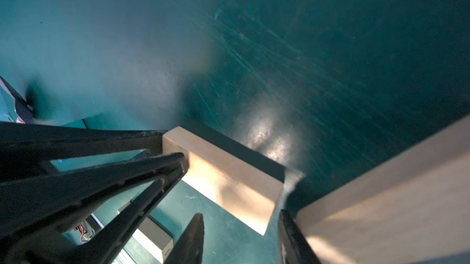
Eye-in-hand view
**Find how much the plank at pixel (409, 213) is above or below the end effector axis, per the wrist camera. (in millimeters) No need to be exact.**
37 millimetres up

**To get my fingers lined up with the plank at pixel (409, 213), which way and how far do I move sideways (millimeters)? No need to be exact.**
56 millimetres right

